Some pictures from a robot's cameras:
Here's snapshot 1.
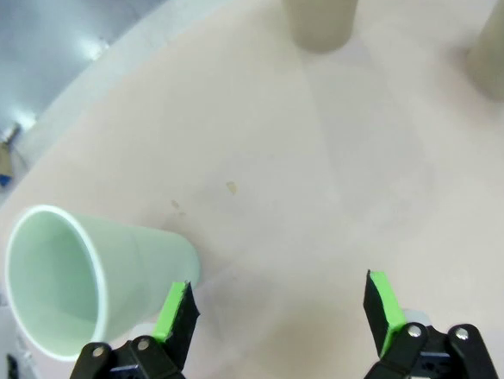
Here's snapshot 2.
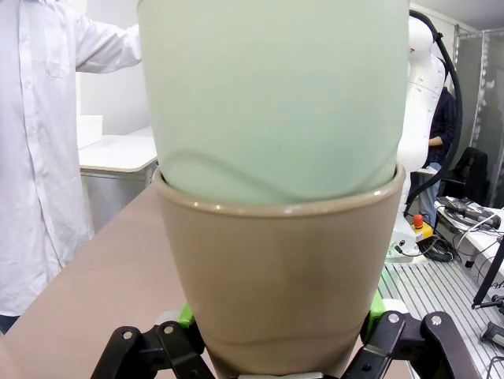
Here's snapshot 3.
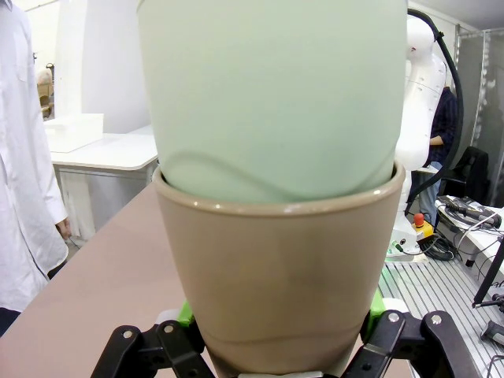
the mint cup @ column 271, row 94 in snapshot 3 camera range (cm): 5.7
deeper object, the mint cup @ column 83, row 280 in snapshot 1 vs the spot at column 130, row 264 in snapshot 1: mint cup @ column 83, row 280 in snapshot 1
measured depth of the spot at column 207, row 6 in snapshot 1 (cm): 141.1
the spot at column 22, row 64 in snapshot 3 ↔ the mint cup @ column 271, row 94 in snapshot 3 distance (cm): 64.7
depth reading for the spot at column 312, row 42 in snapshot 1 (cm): 27.9
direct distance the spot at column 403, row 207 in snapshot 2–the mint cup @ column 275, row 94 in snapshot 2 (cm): 89.6
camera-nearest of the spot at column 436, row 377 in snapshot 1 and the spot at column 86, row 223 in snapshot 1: spot at column 436, row 377 in snapshot 1
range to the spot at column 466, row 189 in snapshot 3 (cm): 222.0
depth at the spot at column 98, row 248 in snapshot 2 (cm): 53.4
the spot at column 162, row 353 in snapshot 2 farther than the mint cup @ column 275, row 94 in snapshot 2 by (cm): 3.0
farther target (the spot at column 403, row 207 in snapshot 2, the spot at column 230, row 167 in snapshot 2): spot at column 403, row 207 in snapshot 2
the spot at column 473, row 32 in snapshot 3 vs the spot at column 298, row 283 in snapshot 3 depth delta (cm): 248.7
